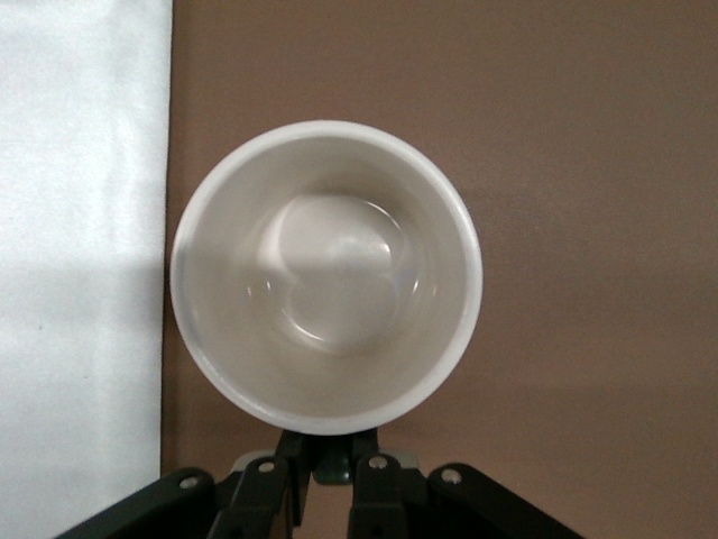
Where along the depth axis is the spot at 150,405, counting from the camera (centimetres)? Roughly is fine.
21cm

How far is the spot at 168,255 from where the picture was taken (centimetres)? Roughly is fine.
21cm

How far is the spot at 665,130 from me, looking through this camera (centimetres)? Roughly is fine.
21cm

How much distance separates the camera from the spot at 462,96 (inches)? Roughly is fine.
8in

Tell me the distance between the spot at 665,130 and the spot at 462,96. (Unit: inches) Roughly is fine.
4in

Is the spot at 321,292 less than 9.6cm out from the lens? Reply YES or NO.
NO

